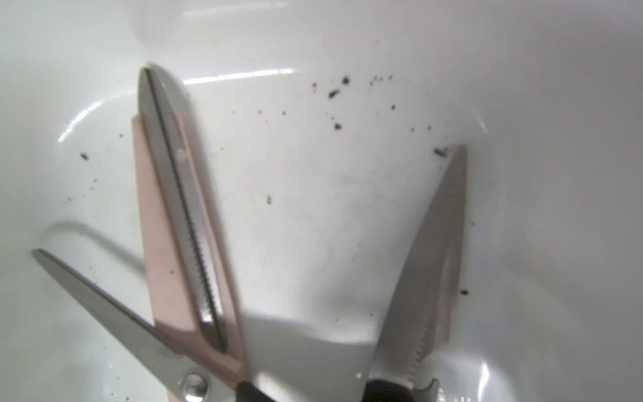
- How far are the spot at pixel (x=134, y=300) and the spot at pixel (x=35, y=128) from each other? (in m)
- approx. 0.055 m
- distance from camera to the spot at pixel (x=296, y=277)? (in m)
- approx. 0.106 m
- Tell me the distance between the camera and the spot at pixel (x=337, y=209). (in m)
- approx. 0.100 m
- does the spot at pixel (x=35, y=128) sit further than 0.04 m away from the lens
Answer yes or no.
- yes
